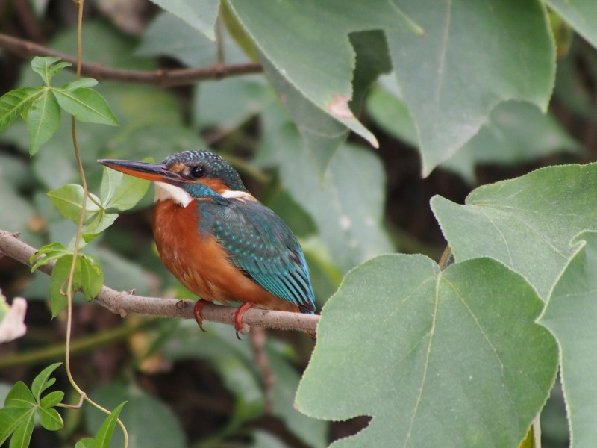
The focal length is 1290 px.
Q1. How wide is the kingfisher at pixel column 222, row 236 from the gripper's point of view?
A) 3 cm
B) 5 cm
A1. B

Q2. For this image, determine the depth of the kingfisher at pixel column 222, row 236.
A) 35 cm
B) 60 cm
A2. B

